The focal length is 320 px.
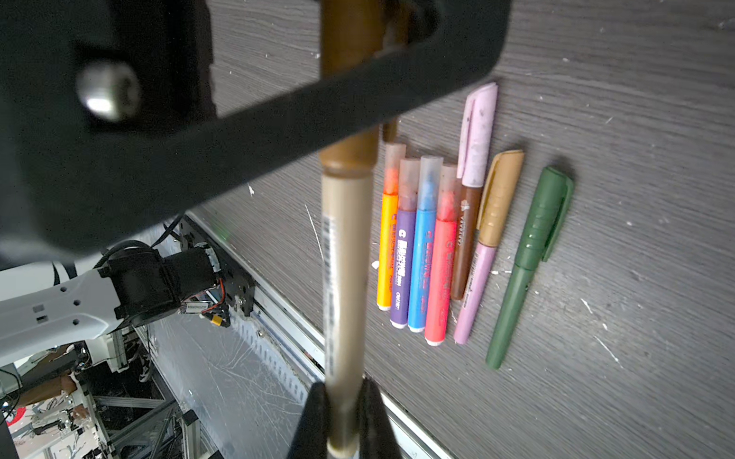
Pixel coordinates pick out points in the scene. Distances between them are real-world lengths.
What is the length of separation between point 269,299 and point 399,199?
0.842 ft

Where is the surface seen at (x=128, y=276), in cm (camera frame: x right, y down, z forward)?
(-28.5, 5.2, 36.2)

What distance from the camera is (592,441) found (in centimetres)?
21.9

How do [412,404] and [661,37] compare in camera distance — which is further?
[412,404]

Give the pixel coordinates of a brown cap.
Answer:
[349, 51]

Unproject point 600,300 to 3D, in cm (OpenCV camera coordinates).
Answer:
(13.2, 3.8, 19.5)

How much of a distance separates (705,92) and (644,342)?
120 mm

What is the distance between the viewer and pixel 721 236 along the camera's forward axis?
159mm

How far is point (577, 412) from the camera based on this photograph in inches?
8.65

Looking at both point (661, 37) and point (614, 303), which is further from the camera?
point (614, 303)

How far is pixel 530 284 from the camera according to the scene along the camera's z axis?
8.49 inches

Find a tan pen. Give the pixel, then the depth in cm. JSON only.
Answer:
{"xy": [344, 273], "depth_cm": 7.1}

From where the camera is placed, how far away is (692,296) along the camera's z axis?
0.561 ft

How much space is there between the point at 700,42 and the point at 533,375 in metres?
0.192

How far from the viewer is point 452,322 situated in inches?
10.16

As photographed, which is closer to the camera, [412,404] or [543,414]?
[543,414]

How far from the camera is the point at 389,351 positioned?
1.014 ft

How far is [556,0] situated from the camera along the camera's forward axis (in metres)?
0.168

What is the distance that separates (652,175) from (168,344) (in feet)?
2.935
